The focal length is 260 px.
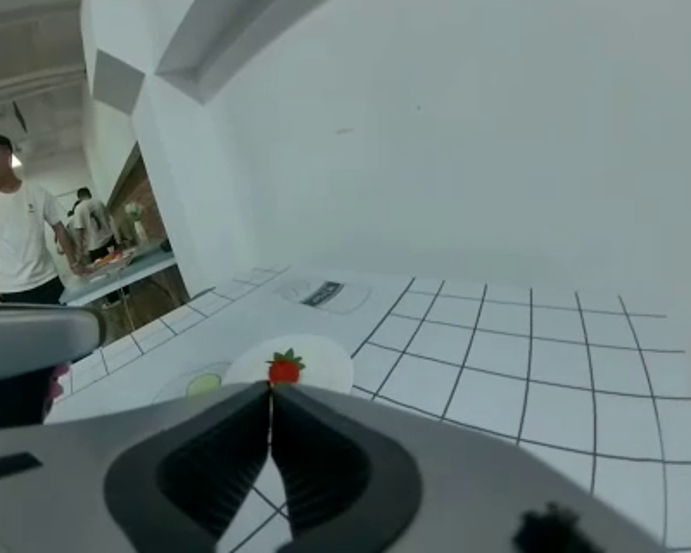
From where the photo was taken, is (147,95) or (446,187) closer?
(446,187)

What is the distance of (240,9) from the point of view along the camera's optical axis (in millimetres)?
458

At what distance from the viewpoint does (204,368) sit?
316mm

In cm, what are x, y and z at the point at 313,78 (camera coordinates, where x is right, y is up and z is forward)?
(-5.0, 44.2, 49.2)

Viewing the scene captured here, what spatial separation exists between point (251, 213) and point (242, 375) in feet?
2.319

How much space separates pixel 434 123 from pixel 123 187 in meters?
3.147

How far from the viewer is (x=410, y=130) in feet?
1.485

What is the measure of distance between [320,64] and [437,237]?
1.452ft

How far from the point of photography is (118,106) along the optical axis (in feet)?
2.377

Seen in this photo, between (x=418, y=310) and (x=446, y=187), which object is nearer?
(x=418, y=310)

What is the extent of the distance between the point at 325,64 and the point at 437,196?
0.363 metres

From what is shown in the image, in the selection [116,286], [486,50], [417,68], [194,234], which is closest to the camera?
[486,50]

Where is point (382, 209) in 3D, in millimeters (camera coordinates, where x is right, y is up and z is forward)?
(83, 142, 566)

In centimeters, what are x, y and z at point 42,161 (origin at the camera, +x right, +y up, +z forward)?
(-537.7, 205.4, 240.7)

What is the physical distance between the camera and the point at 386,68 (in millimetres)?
411

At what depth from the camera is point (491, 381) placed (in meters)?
0.252

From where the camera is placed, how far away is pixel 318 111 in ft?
1.741

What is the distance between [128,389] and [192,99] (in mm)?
963

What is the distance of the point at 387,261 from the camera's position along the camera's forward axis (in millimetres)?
617

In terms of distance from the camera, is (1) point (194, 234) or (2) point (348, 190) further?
(1) point (194, 234)

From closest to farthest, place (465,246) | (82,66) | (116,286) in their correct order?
(465,246), (116,286), (82,66)

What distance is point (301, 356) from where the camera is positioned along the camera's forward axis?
318 millimetres

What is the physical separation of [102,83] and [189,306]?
103.0cm
